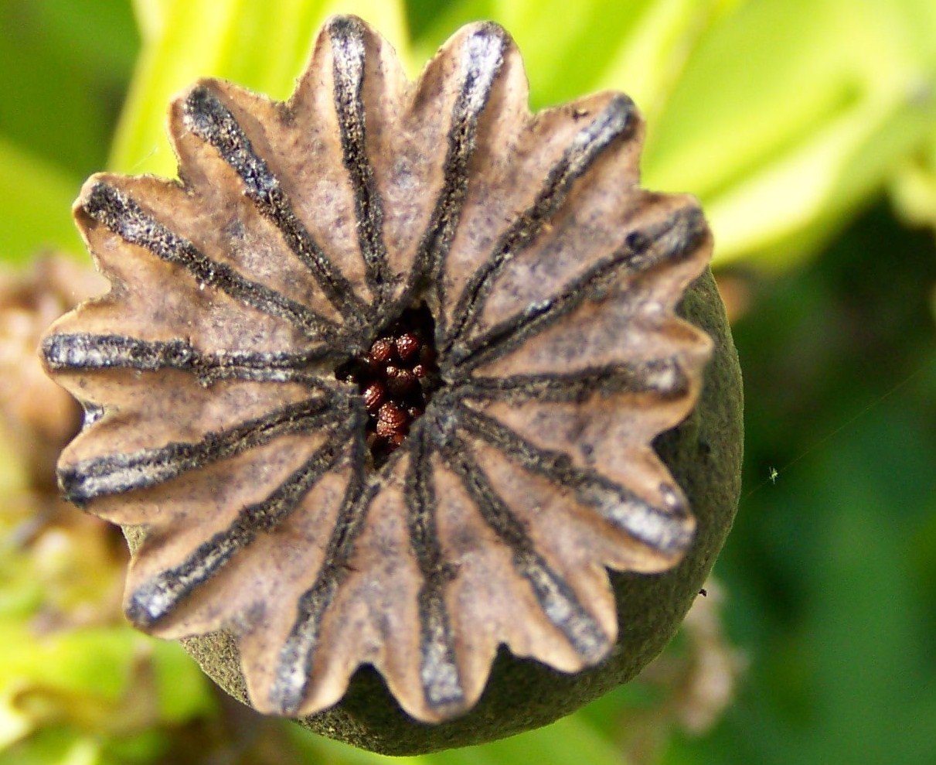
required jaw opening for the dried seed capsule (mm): 29
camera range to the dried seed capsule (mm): 85
